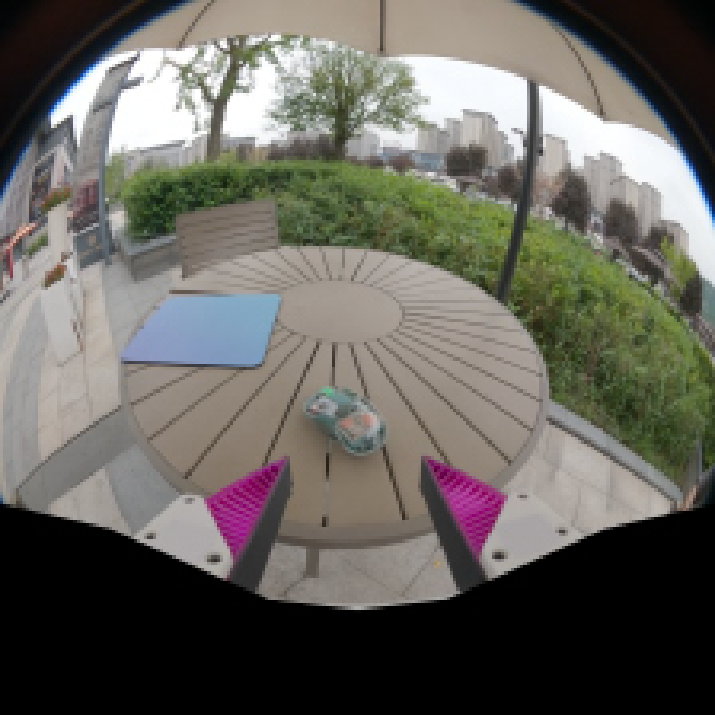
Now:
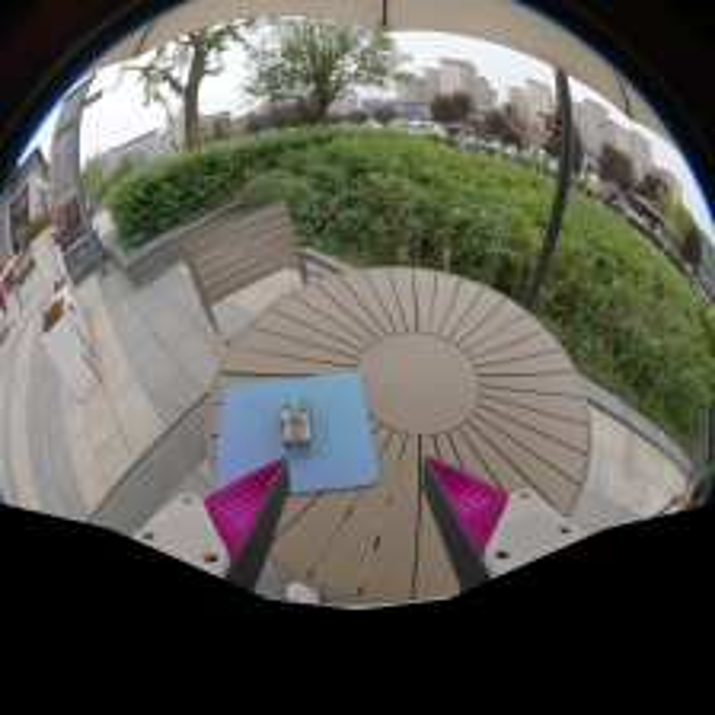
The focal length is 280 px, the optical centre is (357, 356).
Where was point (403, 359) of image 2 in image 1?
[328, 293]
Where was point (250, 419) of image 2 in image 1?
[172, 316]
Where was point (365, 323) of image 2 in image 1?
[304, 272]
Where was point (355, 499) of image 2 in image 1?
[230, 378]
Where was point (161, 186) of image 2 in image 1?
[175, 188]
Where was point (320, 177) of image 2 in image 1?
[320, 202]
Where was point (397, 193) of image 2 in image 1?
[386, 220]
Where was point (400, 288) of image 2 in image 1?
[349, 257]
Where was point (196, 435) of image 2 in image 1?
hidden
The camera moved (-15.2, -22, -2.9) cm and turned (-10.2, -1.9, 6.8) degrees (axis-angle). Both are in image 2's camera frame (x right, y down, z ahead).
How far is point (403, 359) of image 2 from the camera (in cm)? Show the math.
Same point in image 1: (328, 293)
Lens distortion: small
Without the rotation = (328, 293) rotated by (10.2, 1.9, -6.8) degrees = (325, 242)
Disparity in y = 242 - 359 = -117 px
Pixels from centre = 242 - 356 = -114 px
Depth = (focal length * move down - pixels from centre * move ahead) / disparity = (280 * (-22) - (-114) * (-2.9)) / (-117) = (-6160 - 330.6) / (-117) = -6490.6 / (-117) = 55.5 cm
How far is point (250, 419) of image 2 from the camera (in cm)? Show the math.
Same point in image 1: (172, 316)
Lens distortion: too large to triangulate
Estimated depth ≈ 45.5 cm
